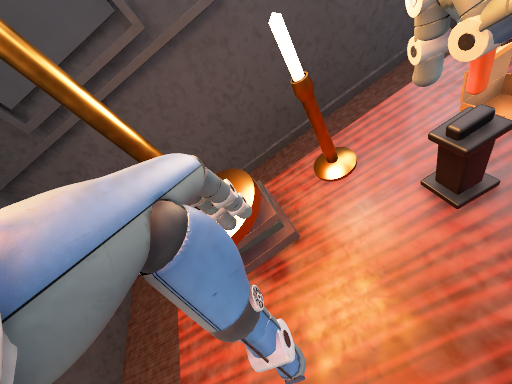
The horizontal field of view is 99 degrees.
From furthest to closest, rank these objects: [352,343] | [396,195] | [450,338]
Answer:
[396,195], [352,343], [450,338]

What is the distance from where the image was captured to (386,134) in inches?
27.65

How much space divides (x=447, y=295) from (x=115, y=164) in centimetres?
215.1

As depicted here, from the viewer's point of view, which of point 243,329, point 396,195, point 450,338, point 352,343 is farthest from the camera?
point 396,195

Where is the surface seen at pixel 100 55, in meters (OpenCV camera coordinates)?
(-0.935, -0.821, 1.311)

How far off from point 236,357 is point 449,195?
2.128 feet

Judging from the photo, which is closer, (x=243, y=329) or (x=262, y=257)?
(x=243, y=329)

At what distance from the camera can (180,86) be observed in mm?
1631

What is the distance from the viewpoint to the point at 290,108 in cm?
201.6

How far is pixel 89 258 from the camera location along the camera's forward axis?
0.231 ft

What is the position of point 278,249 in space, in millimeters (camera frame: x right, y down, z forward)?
(67, 172, 652)

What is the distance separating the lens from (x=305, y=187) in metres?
0.751

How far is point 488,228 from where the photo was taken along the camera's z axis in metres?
0.448

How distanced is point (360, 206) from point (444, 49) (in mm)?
469

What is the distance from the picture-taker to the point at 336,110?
2.070m

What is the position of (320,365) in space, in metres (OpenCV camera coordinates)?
(0.137, 0.369, 0.464)

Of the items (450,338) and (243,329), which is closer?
(243,329)

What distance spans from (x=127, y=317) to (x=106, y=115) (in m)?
2.170

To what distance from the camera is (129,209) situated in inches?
3.66

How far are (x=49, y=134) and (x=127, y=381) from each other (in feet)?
6.152

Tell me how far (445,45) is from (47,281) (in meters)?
0.301

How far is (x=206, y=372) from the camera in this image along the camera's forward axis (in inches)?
22.67
